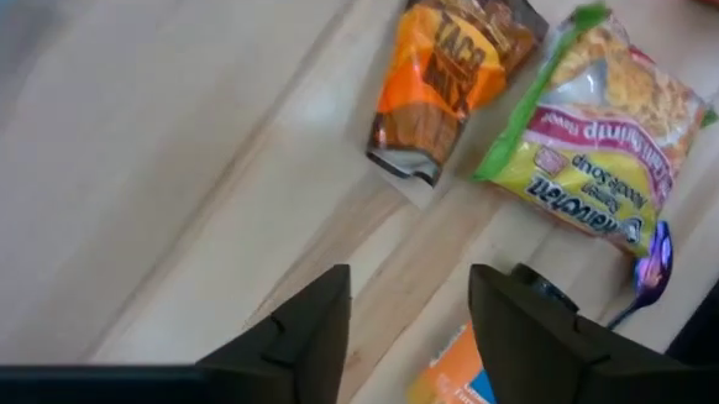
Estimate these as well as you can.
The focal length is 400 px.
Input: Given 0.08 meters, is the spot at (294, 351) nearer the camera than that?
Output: Yes
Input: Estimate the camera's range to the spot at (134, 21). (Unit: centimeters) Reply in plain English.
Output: The spot at (134, 21) lies at roughly 17.3 centimeters from the camera.
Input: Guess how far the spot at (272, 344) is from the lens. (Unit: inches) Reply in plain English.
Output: From the lens, the spot at (272, 344) is about 2.5 inches away.
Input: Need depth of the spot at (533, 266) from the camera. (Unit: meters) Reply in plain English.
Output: The depth of the spot at (533, 266) is 0.264 meters.
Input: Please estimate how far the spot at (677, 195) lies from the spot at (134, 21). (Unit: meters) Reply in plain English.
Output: As the crow flies, the spot at (677, 195) to the spot at (134, 21) is 0.365 meters.
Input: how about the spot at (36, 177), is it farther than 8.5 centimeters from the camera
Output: Yes
